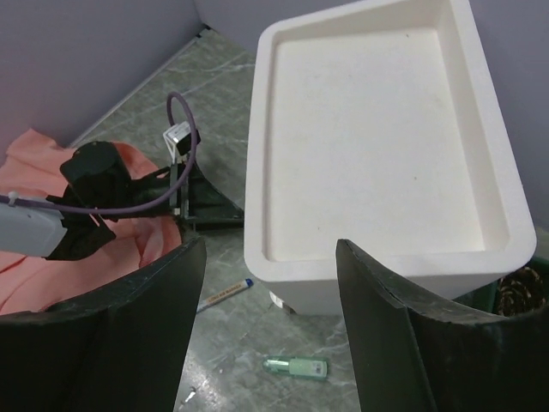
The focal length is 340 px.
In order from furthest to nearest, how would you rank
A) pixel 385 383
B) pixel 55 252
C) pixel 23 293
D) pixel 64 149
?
pixel 64 149 > pixel 23 293 > pixel 55 252 > pixel 385 383

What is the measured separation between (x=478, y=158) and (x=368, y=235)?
0.10 m

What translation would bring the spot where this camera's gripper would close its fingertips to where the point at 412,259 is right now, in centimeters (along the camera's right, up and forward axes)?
(9.5, -1.9, 8.0)

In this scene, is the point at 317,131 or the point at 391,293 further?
the point at 317,131

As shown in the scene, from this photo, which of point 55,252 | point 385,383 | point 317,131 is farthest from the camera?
point 55,252

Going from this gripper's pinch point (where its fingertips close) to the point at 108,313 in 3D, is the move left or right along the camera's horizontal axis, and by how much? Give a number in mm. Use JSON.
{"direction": "left", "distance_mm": 30}

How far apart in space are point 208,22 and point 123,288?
806 mm

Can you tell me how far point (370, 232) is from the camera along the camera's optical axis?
263mm

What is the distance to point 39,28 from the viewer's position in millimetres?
552

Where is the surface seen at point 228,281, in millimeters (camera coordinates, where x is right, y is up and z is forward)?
(-80, -116, 512)

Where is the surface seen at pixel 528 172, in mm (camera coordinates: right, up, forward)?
(317, 41, 427)

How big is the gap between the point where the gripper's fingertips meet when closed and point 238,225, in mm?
361

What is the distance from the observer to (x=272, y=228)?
0.908 feet

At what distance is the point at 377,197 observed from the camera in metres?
0.27

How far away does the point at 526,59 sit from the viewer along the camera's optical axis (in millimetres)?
326

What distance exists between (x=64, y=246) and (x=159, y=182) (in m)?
0.14

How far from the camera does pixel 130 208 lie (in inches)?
17.41

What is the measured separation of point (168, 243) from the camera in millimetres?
533

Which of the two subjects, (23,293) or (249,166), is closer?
(249,166)

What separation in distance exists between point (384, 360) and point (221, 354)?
44.4 centimetres

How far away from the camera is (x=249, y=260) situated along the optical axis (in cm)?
25.7

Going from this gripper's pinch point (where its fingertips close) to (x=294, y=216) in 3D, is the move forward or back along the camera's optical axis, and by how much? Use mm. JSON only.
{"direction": "forward", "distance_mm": 129}

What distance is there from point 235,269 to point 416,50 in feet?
1.23

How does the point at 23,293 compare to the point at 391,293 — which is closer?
the point at 391,293

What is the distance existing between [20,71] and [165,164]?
28.2cm

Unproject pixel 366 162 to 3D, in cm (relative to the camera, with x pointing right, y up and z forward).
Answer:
(7.3, 3.5, 28.8)

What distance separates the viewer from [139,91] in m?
0.70
